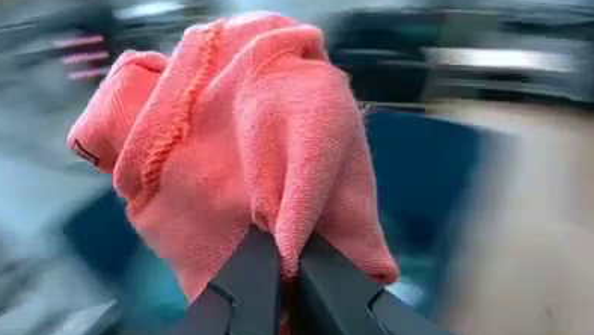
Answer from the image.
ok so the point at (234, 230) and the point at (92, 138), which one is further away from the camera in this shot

The point at (92, 138)

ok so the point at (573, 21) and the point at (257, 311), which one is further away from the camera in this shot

The point at (573, 21)

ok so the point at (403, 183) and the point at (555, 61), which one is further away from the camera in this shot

The point at (555, 61)

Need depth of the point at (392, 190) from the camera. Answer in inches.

About 19.3 in

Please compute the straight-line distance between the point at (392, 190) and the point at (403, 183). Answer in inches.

About 0.6 in

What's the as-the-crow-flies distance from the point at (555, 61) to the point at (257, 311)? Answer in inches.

About 29.4 in

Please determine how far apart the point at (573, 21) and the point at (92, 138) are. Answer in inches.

About 28.0 in

